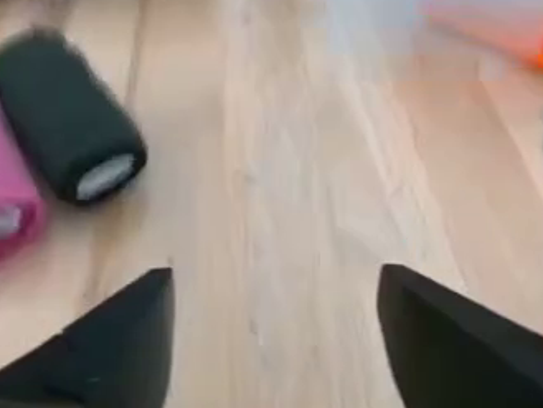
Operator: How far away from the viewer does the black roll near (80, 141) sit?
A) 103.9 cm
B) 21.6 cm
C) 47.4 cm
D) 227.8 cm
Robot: B
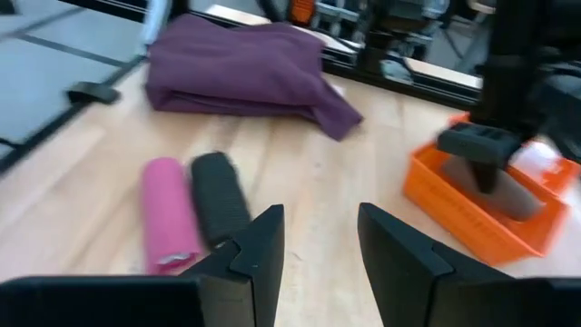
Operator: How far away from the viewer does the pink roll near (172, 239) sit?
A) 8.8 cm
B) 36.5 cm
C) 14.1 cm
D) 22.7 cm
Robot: D
